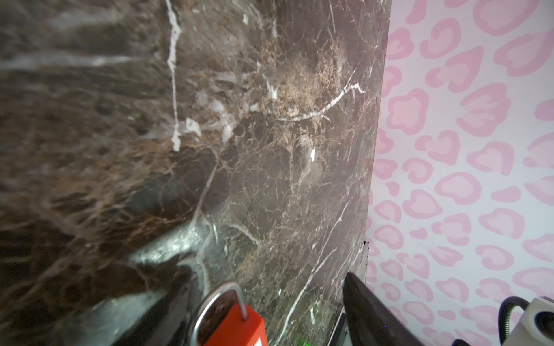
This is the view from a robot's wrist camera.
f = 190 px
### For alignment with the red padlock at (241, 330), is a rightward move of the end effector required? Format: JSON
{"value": false}

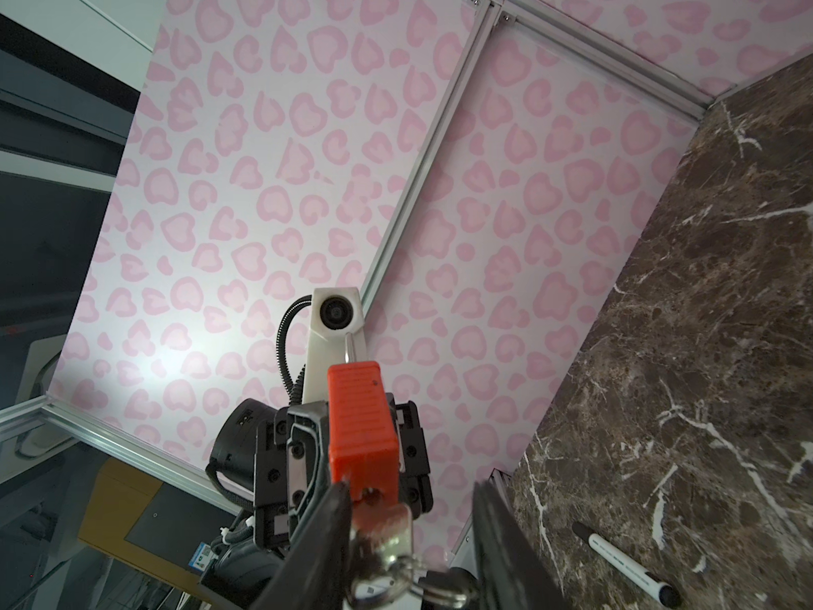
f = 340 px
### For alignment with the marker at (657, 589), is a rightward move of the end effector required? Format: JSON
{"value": true}

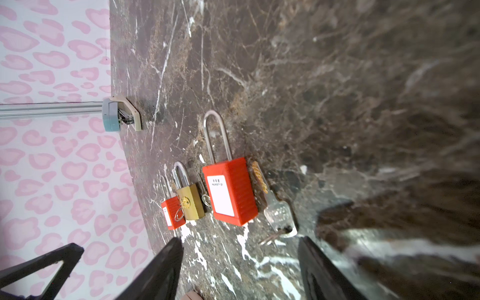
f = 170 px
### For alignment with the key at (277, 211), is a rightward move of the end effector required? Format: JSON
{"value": true}

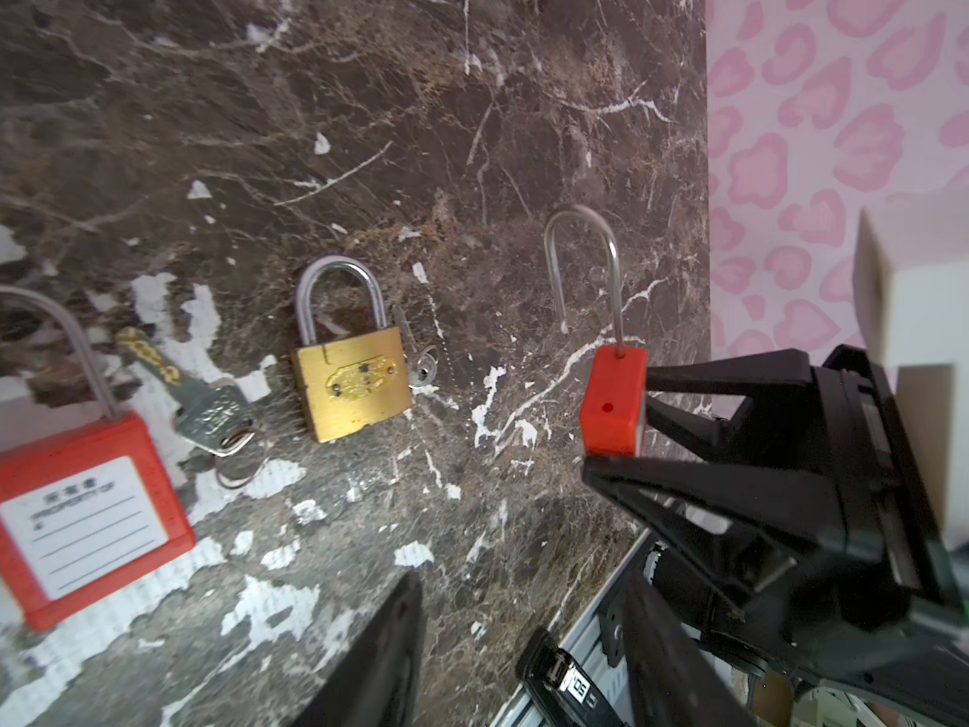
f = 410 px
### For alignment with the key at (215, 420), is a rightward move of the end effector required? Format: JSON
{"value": false}

